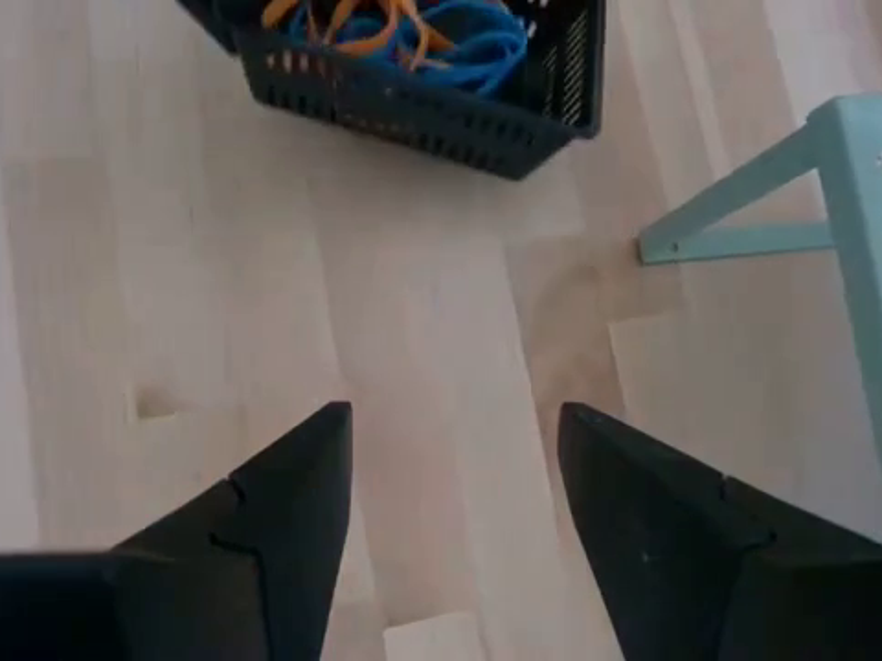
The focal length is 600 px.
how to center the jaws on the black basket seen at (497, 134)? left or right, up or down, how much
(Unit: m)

Right 0.027 m / up 0.043 m

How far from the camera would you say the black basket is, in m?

0.255 m

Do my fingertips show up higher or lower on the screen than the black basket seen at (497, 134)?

Lower

